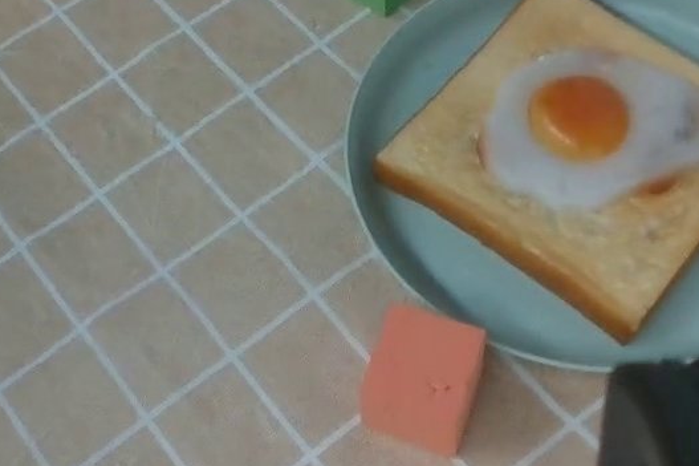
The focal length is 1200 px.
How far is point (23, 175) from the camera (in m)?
0.522
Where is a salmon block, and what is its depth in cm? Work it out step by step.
Pixel: (426, 357)
Edges: (402, 439), (443, 316)
Apparent span = √((443 - 402)² + (439 - 316)²) = 130 px
Physical span ≈ 4.6 cm
Depth = focal length × physical span / apparent span = 1200 × 4.6 / 130 = 42.5 cm
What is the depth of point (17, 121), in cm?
53.9
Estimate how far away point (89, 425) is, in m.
0.454
